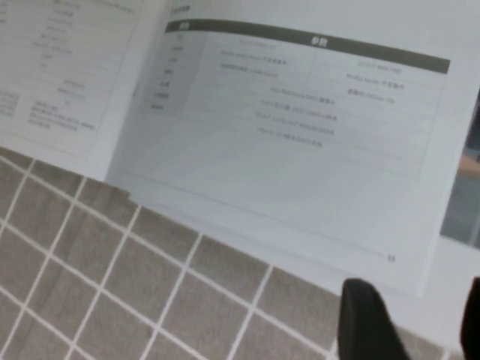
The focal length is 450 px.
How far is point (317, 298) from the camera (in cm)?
25.2
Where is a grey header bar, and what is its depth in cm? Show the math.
Location: (289, 35)
Opposite edges: (170, 21), (449, 63)
Size in pixels = sqrt((449 - 170)**2 + (63 - 21)**2) = 282 px
True size ~ 17.1 cm
Distance = focal length * true size / size in pixels = 450 * 17.1 / 282 = 27.3 cm
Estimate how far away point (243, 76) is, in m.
0.262
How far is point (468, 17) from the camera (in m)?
0.237
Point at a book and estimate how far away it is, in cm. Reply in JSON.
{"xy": [298, 127], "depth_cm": 24.6}
